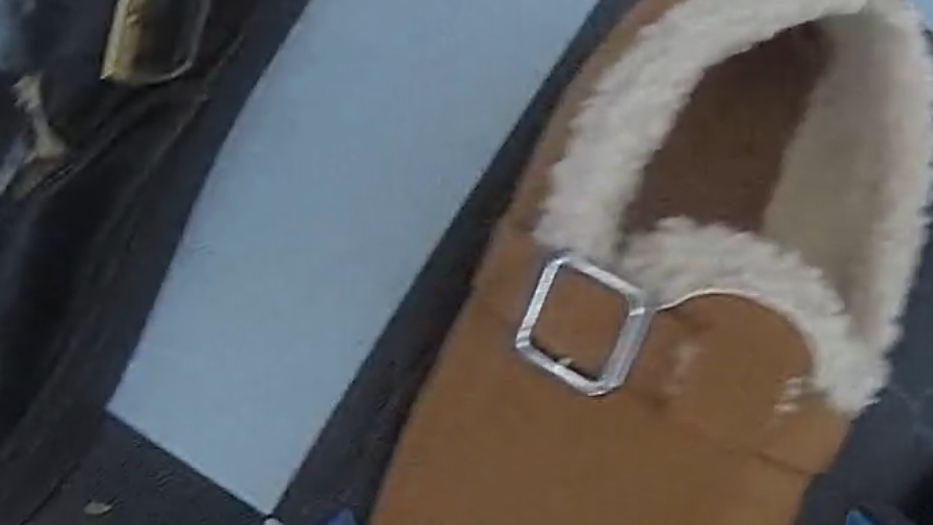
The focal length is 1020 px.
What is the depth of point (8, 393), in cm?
20.0
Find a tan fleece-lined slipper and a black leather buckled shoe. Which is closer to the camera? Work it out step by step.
Tan fleece-lined slipper: at (677, 325), depth: about 21.8 cm
Black leather buckled shoe: at (42, 0), depth: about 16.0 cm
Comparison: 16.0 < 21.8
Closer: black leather buckled shoe
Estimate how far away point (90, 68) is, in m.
0.17
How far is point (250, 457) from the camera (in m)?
0.25
